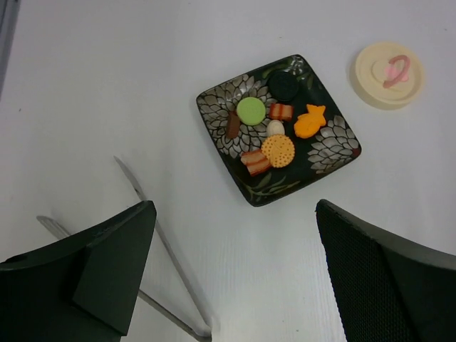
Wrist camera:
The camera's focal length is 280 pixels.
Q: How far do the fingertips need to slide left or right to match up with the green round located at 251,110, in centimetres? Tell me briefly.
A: About 2.6 cm to the right, I think.
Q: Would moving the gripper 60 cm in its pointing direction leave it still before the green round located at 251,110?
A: Nope.
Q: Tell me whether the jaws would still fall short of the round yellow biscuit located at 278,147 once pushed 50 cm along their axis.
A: Nope.
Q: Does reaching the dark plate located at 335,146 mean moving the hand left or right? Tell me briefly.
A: Confirmed: right.
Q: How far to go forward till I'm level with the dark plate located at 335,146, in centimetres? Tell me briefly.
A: About 21.6 cm, forward only.
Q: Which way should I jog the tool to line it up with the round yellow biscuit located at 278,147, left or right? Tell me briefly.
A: My answer: right.
